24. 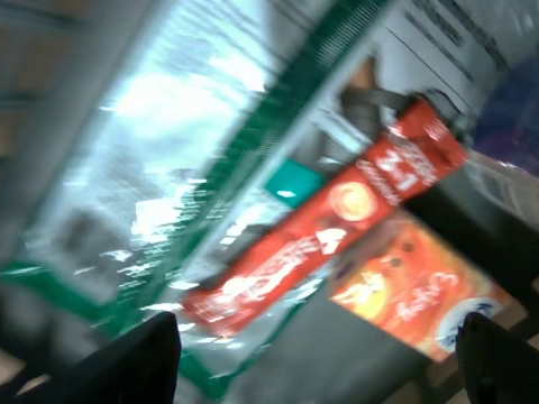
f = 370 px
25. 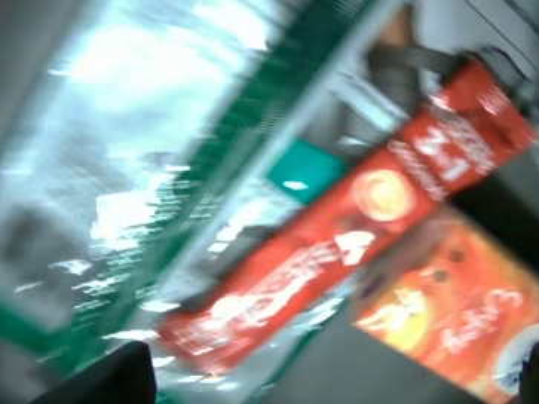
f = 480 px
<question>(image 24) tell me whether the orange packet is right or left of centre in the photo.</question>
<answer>Right</answer>
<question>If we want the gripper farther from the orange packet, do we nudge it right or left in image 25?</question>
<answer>Left</answer>
